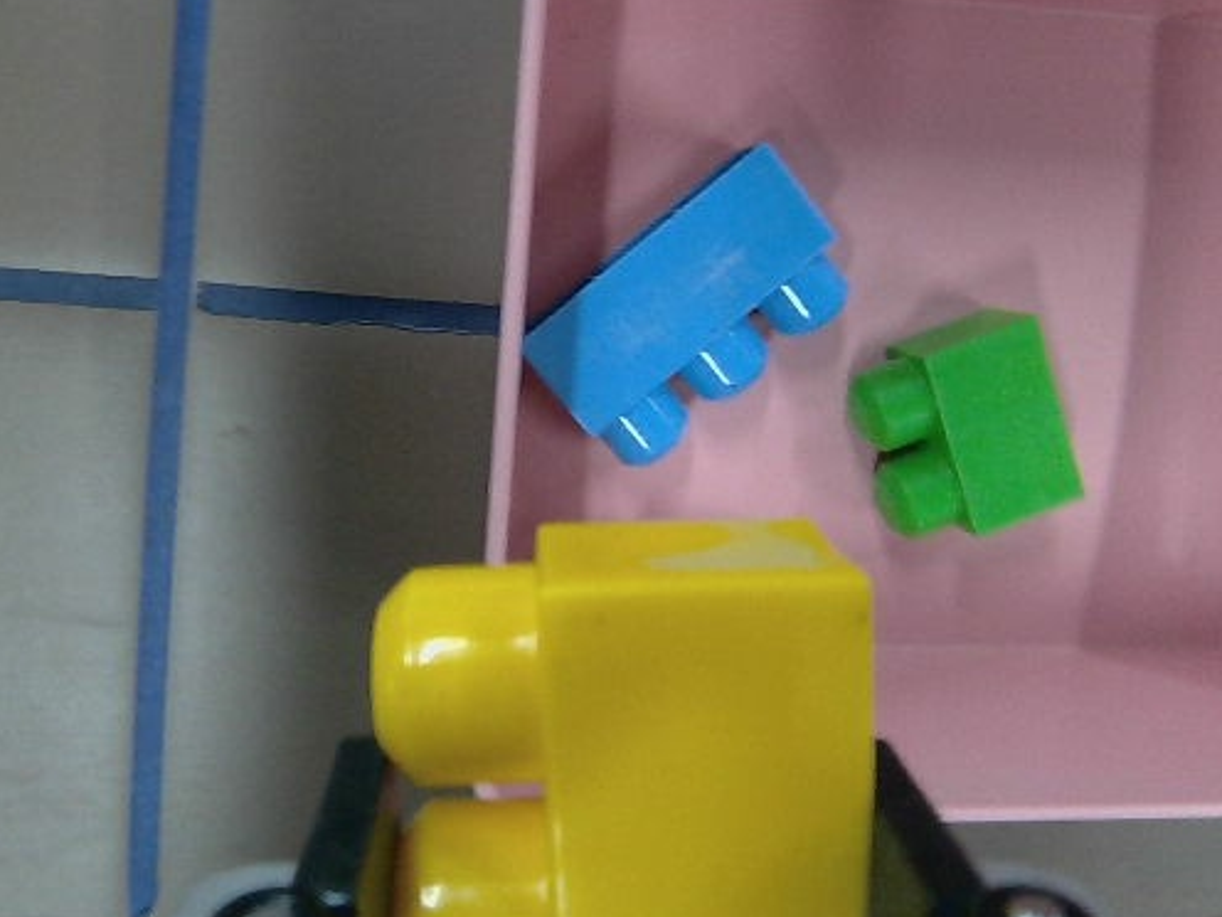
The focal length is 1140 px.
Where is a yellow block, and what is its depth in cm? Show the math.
Position in the image: (671, 671)
Opposite edges: (385, 744), (870, 744)
Size in pixels = 870 - 385 = 485 px
Physical size ≈ 6.0 cm
Distance from the camera = focal length * physical size / size in pixels = 1140 * 6.0 / 485 = 14.1 cm
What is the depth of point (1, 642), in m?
0.349
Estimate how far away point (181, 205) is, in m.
0.338
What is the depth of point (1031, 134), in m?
0.358
